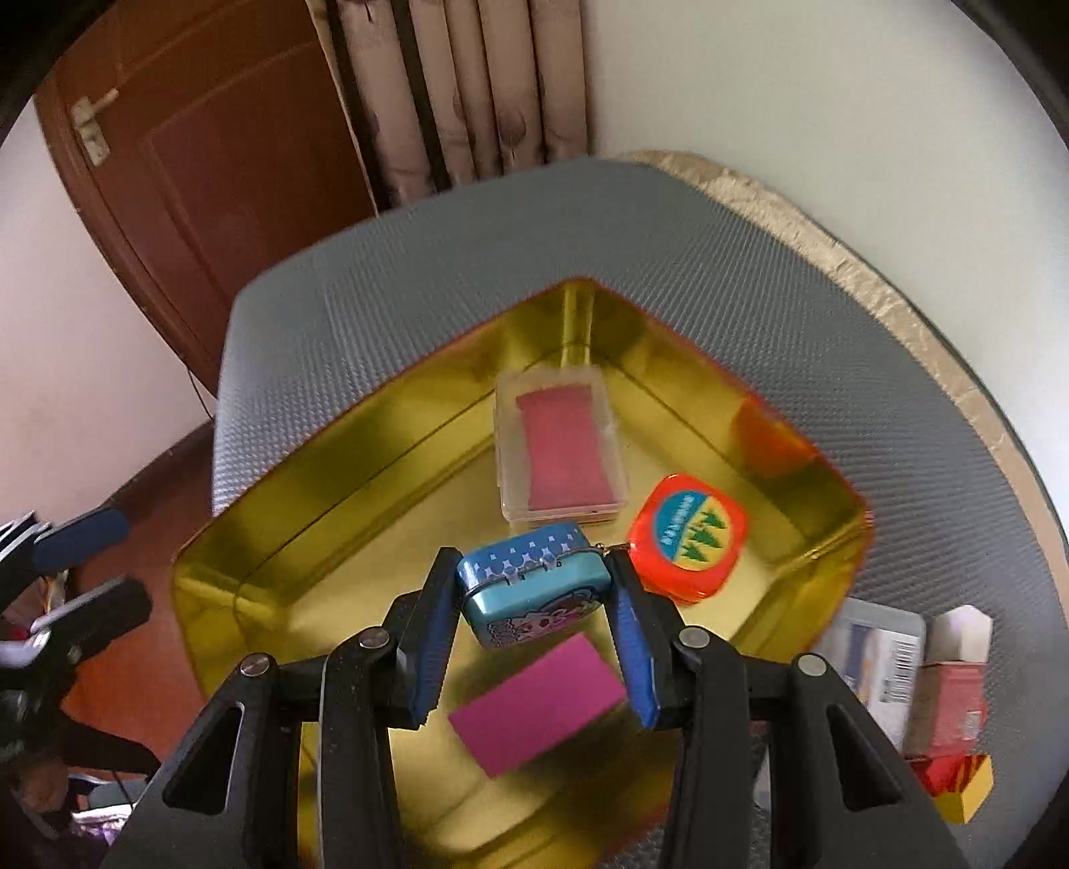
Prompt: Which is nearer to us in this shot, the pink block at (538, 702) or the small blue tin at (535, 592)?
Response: the small blue tin

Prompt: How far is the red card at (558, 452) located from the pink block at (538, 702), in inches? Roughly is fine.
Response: about 4 in

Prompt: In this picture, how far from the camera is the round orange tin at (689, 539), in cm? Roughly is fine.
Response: about 14 cm

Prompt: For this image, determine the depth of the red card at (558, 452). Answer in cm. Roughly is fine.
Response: about 17 cm

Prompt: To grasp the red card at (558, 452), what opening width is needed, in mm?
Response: about 31 mm

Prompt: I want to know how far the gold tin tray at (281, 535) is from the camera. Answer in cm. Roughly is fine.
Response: about 15 cm

